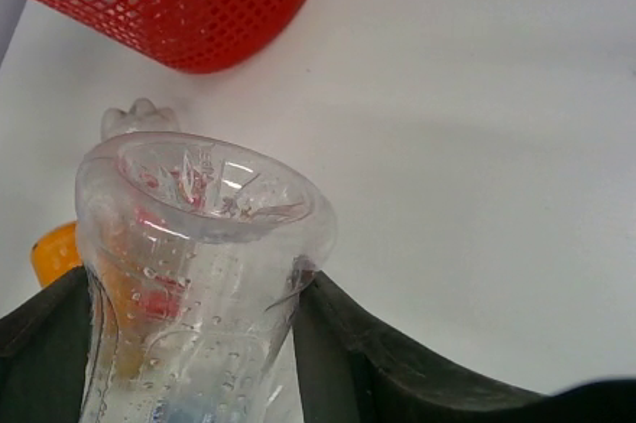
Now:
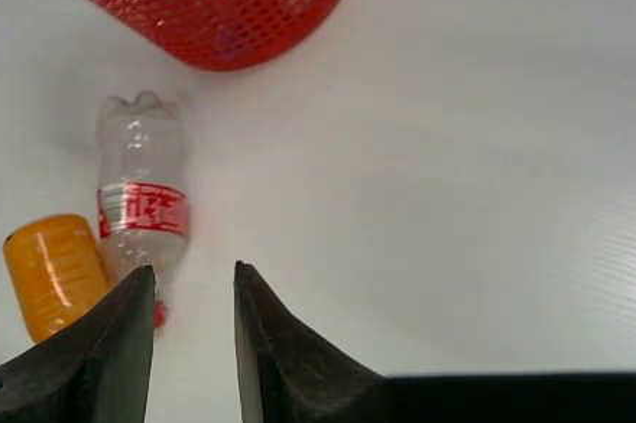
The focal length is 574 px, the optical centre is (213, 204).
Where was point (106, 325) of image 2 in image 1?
on the gripper
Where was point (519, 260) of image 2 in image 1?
[493, 198]
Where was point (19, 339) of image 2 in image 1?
hidden
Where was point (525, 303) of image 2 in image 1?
[502, 238]
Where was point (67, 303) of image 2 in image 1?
hidden
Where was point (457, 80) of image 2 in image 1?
[421, 42]
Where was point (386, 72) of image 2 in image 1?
[357, 48]
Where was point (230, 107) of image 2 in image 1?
[221, 105]
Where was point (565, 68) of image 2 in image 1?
[519, 13]
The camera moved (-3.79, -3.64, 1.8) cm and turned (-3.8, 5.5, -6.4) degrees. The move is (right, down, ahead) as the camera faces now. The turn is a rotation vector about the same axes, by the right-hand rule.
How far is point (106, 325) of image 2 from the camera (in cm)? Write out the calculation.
Same point in image 1: it moves with the camera, so can't triangulate
Depth by eye ≈ 10.1 cm
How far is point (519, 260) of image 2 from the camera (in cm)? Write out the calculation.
Same point in image 1: (493, 198)
Lens distortion: small
With the camera's turn undone = (493, 198) rotated by (3.8, -5.5, 6.4) degrees = (429, 188)
Shift in x = 429 - 519 = -90 px
Pixels from centre = 429 - 213 = 216 px
Depth = (focal length · move right - pixels from centre · move ahead) / shift = (574 · (-3.79) - 216 · 1.8) / (-90) = (-2175.46 - 388.8) / (-90) = -2564.26 / (-90) = 28.5 cm
